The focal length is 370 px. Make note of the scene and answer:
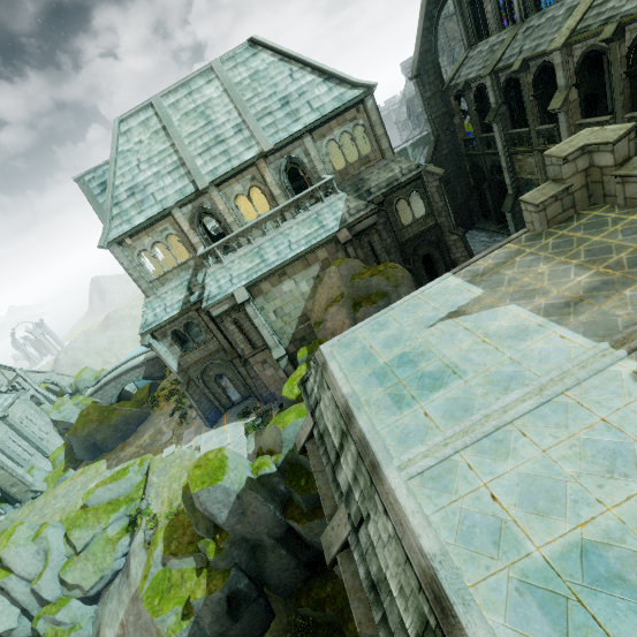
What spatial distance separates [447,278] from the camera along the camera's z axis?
10830 mm

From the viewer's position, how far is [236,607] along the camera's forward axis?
15.3 metres

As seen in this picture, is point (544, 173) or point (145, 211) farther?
point (544, 173)

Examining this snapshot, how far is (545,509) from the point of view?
4.80 metres

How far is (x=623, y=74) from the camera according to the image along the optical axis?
60.5ft

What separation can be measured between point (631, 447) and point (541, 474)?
117 centimetres

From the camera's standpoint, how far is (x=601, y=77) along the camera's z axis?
2267 cm

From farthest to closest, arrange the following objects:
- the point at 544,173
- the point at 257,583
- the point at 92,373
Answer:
the point at 92,373 → the point at 544,173 → the point at 257,583

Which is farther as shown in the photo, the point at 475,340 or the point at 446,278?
the point at 446,278

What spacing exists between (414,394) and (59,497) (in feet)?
114

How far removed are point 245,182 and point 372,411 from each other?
1930cm

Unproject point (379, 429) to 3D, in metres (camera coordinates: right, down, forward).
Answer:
(1.21, 2.19, 7.25)

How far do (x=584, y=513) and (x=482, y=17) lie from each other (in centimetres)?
3724

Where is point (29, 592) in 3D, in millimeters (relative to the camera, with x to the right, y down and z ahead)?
(-19023, 18051, 23352)

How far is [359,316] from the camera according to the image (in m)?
20.2

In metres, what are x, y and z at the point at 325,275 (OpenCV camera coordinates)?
(0.39, -2.37, 20.79)

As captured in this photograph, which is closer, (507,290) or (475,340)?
(475,340)

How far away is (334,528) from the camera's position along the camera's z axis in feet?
25.7

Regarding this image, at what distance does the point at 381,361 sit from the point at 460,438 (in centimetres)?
307

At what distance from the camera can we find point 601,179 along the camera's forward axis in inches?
390

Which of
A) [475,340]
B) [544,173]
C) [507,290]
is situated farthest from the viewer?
[544,173]

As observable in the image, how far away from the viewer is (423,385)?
25.2ft

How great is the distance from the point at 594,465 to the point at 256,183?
22276 millimetres
